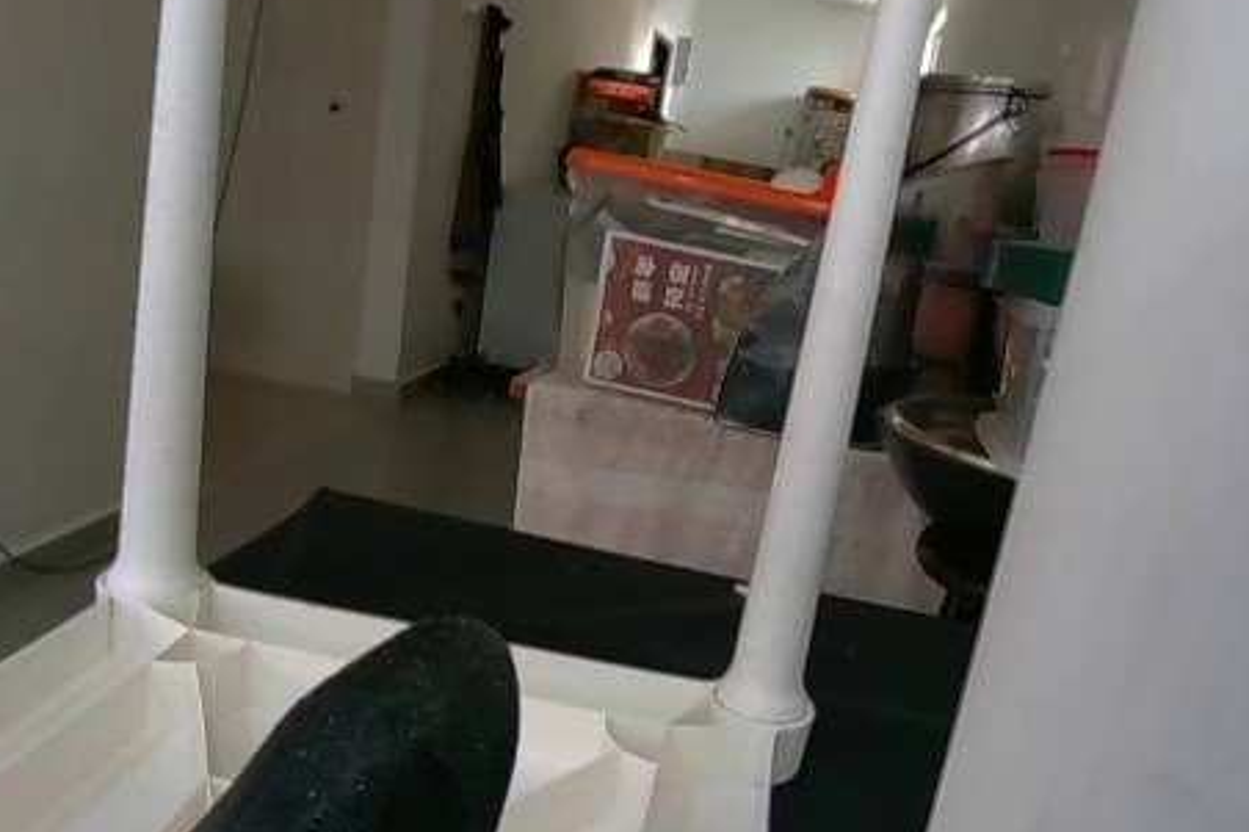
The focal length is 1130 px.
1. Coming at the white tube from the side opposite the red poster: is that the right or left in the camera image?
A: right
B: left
B
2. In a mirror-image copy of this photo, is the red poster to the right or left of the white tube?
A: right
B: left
B
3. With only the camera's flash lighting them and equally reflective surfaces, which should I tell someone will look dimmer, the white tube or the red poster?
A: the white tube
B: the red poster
B
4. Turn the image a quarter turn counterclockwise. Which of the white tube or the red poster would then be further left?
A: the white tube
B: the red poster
B
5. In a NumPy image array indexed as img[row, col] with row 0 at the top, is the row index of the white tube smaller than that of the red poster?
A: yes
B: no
B
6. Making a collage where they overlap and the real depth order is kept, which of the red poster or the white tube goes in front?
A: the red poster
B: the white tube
B
